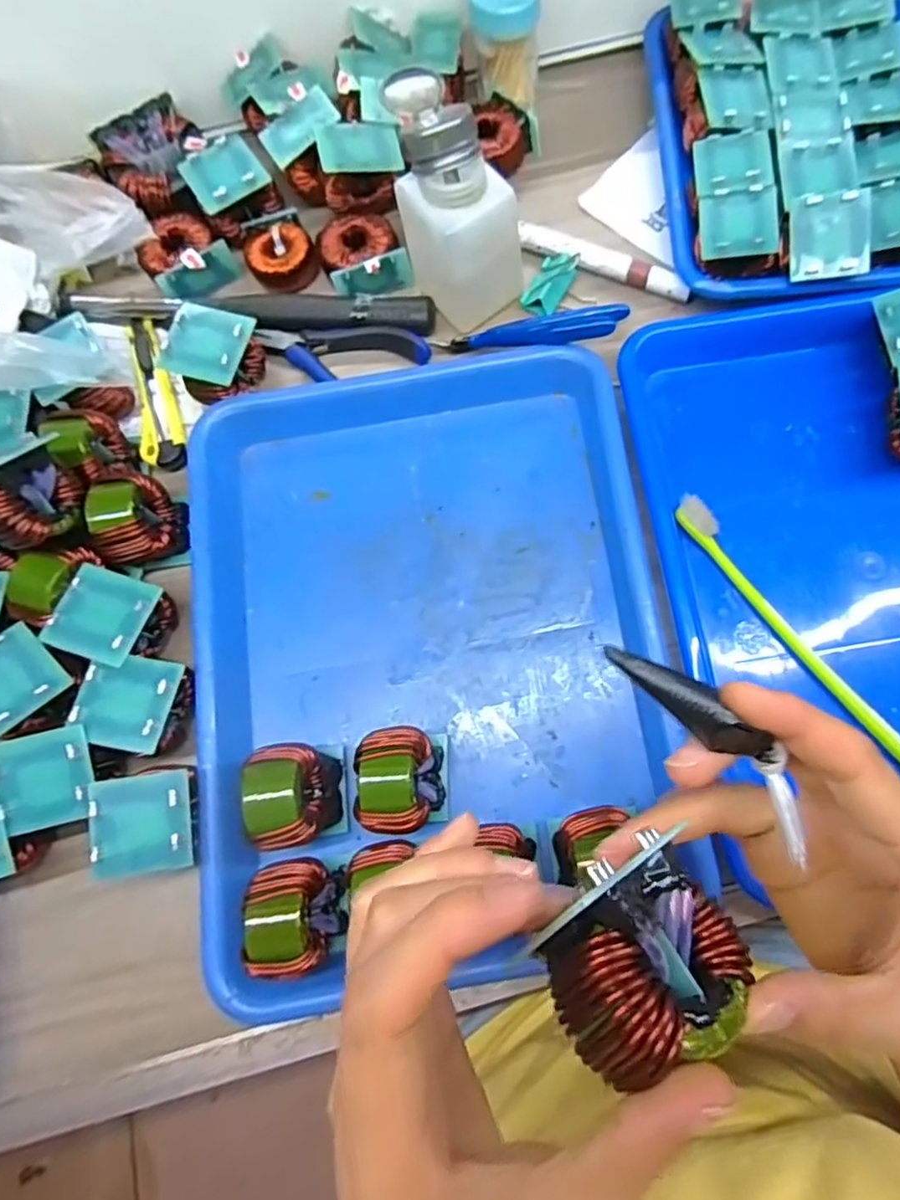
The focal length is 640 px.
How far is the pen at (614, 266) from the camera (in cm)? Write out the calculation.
Opposite edges: (519, 233), (689, 290)
Physical size across the view ≈ 11.8 cm
Size in pixels = √((689 - 519)² + (290 - 233)²) = 179 px
Depth = focal length · physical size / size in pixels = 640 · 11.8 / 179 = 42.2 cm
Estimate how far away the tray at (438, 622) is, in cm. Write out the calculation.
Opposite edges: (333, 382), (333, 1009)
Physical size across the view ≈ 34.6 cm
Size in pixels = 1009 - 382 = 627 px
Depth = focal length · physical size / size in pixels = 640 · 34.6 / 627 = 35.3 cm
